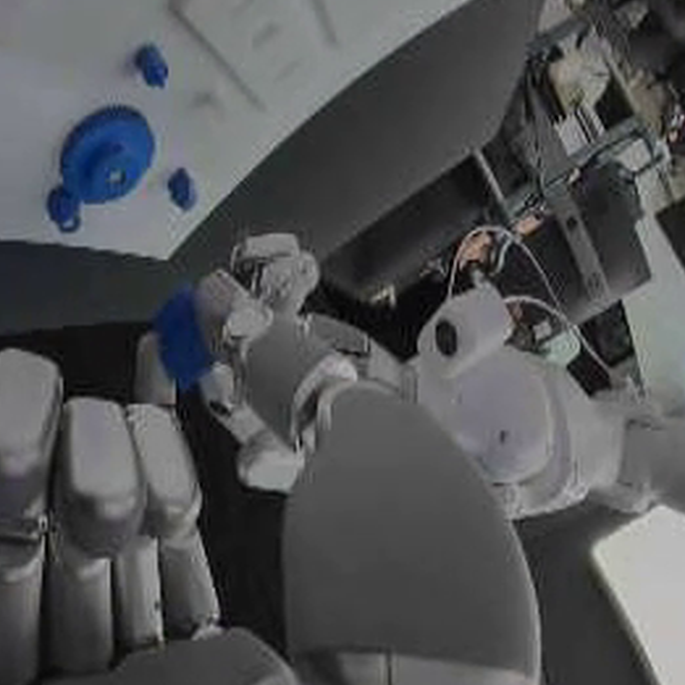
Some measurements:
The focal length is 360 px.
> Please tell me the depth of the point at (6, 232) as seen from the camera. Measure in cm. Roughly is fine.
16
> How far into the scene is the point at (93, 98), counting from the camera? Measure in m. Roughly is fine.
0.15
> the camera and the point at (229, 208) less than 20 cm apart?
Nope.
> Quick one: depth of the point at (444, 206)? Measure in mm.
1461
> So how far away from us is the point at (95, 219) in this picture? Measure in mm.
221
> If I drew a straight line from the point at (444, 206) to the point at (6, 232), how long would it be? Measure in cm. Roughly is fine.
150
